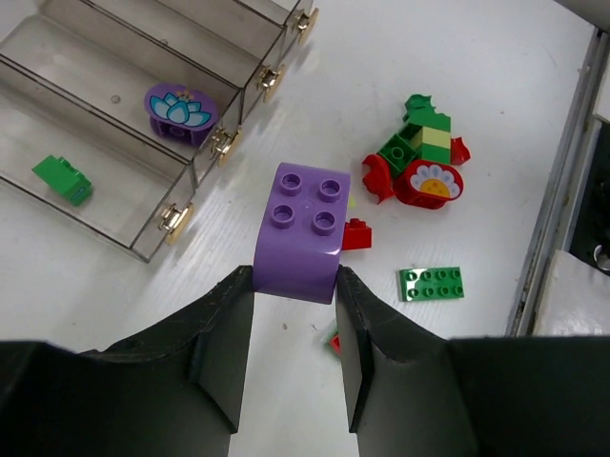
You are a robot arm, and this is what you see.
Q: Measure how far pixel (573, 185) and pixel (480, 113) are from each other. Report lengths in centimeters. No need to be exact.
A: around 14 cm
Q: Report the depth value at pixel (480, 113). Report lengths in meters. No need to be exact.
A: around 0.45 m
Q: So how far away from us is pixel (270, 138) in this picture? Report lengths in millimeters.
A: around 378 mm
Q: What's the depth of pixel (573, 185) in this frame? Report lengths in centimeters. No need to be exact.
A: around 45 cm
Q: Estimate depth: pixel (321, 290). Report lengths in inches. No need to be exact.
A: around 6 in
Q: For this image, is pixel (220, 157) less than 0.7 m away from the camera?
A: yes
